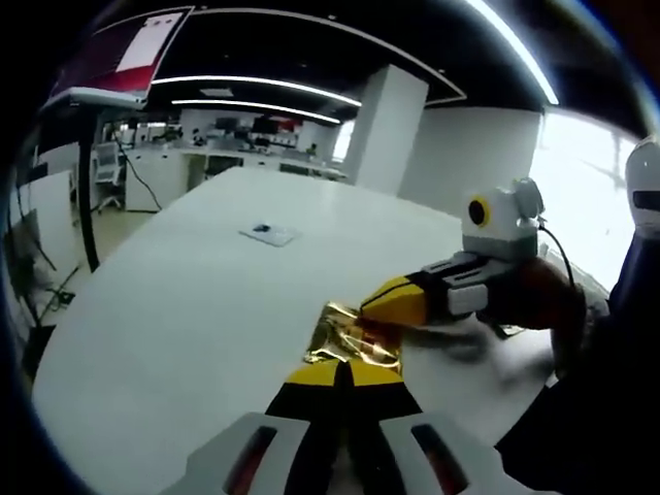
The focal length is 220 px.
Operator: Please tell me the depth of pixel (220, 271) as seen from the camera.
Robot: It's about 0.16 metres away.
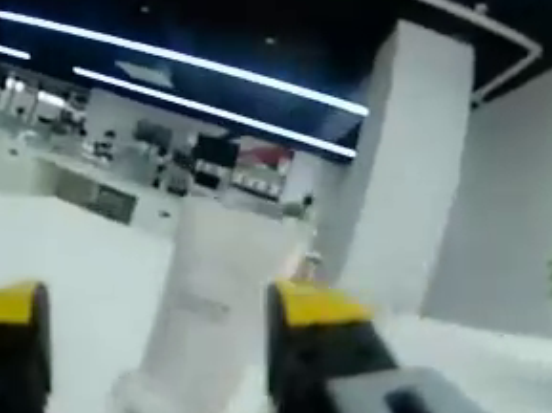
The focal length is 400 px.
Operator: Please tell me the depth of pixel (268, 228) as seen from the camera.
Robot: It's about 0.18 metres away.
